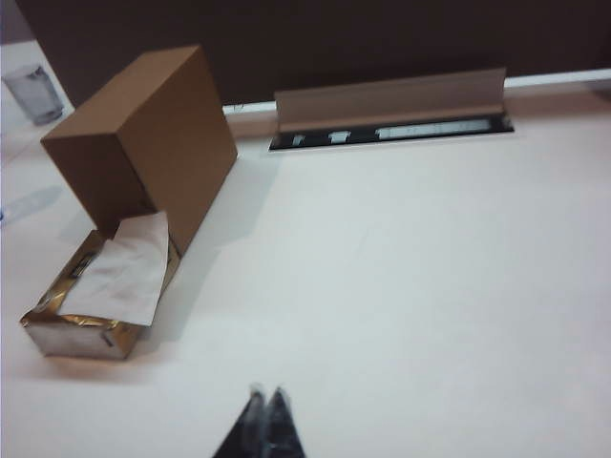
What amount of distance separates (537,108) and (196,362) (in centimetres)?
61.8

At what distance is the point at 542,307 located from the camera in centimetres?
40.7

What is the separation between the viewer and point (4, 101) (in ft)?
3.32

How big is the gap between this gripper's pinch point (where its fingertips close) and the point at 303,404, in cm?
29.8

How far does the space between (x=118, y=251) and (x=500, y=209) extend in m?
0.44

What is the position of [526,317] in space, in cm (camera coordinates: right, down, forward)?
(19.9, 8.3, 40.3)

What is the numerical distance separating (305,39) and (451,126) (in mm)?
273

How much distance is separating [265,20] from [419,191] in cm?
37.9

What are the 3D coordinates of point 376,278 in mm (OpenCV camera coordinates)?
(71, 54, 467)

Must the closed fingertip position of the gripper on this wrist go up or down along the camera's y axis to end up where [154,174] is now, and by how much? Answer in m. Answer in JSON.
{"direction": "up", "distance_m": 0.097}

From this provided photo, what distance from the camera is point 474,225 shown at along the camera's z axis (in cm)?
50.4

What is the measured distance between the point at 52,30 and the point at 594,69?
90.2cm

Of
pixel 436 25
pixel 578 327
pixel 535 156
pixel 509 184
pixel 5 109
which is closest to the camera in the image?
pixel 578 327

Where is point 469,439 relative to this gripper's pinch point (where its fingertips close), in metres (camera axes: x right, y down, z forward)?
(0.129, 0.123, 0.234)

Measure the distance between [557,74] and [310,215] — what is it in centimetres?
48.6

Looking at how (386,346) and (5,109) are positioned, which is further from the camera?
(5,109)

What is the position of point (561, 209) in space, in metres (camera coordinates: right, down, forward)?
(0.289, -0.021, 0.503)

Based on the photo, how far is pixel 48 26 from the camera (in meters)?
0.75

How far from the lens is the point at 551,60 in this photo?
687 millimetres

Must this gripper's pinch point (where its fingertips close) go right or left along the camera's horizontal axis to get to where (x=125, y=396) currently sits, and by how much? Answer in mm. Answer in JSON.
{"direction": "left", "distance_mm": 163}

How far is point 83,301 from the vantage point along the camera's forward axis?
0.42 meters

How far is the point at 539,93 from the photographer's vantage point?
0.72m

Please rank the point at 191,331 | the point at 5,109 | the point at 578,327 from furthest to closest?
1. the point at 5,109
2. the point at 191,331
3. the point at 578,327

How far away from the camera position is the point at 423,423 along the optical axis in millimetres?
344

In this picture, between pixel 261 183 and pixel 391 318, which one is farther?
pixel 261 183

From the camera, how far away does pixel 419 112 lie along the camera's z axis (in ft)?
2.40
